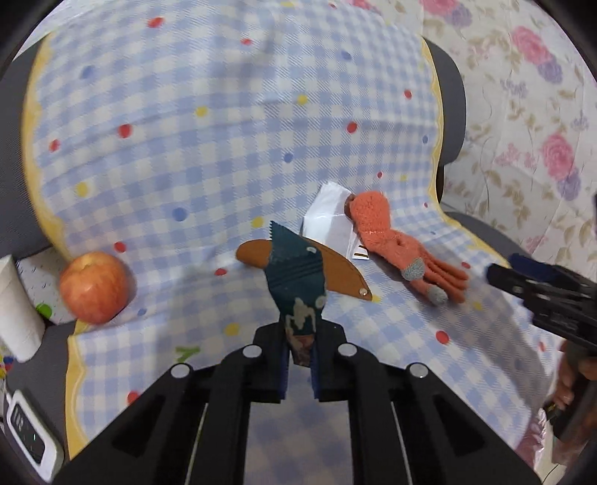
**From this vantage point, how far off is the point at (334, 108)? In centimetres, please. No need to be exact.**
23 cm

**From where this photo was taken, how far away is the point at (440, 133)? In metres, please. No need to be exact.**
0.31 m

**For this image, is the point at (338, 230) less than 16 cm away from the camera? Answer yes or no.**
no

